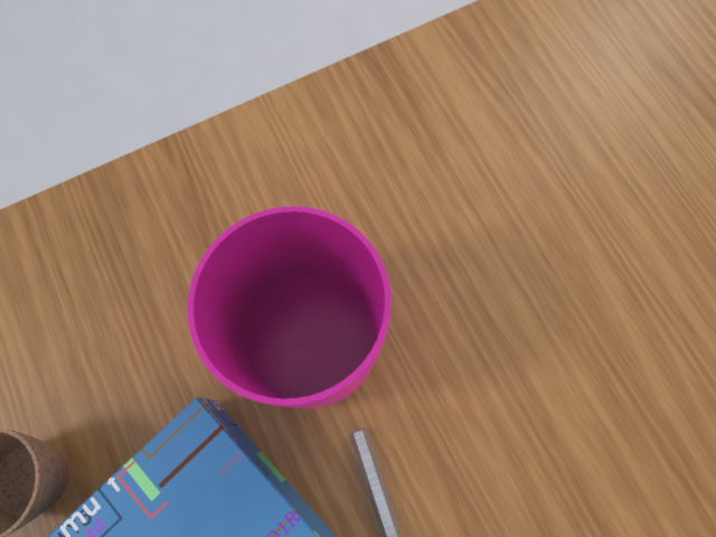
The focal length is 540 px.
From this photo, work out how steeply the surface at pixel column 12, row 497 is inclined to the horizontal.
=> 0°
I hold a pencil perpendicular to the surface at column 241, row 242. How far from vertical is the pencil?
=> 89°
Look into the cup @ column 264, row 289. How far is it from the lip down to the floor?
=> 3.4 in
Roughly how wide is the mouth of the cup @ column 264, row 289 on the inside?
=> 2.9 in
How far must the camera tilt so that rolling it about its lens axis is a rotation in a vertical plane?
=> 73°
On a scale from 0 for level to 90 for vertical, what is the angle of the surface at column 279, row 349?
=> 0°
